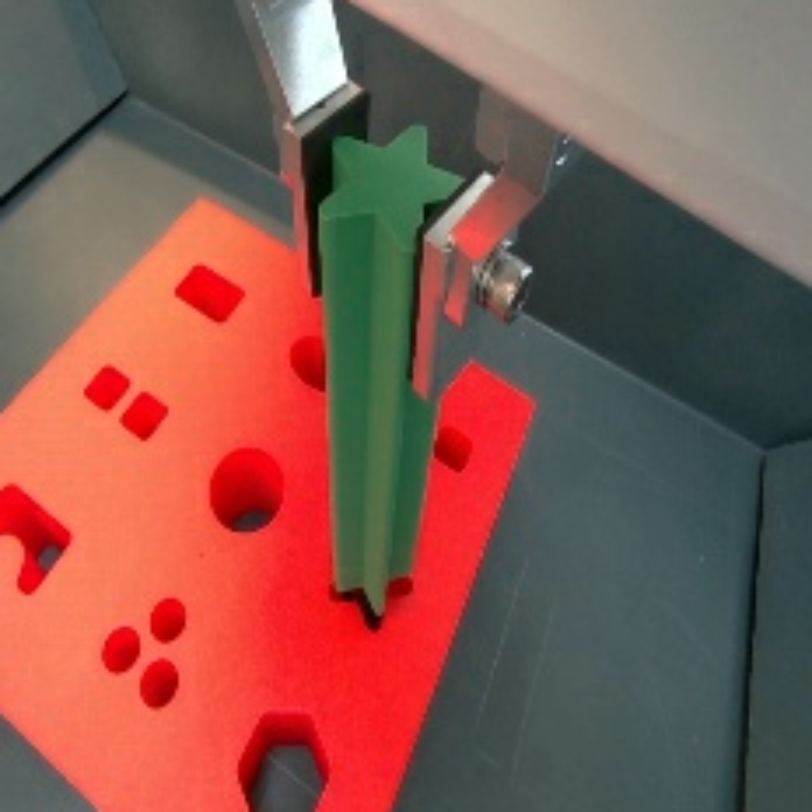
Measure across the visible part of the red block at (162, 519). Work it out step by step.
Physical span ≈ 22.3 cm
Endpoints: (0, 419), (431, 687)
Span in pixels = √((431 − 0)² + (687 − 419)²) = 508 px
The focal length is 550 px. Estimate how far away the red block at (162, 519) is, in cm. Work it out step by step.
Depth = focal length × physical span ÷ span in pixels = 550 × 22.3 ÷ 508 = 24.1 cm
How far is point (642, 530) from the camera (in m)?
0.32
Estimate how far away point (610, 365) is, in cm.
37.8
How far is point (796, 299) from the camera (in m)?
0.30
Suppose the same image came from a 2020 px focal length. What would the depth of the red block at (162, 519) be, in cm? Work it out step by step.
Depth = focal length × physical span ÷ span in pixels = 2020 × 22.3 ÷ 508 = 88.7 cm
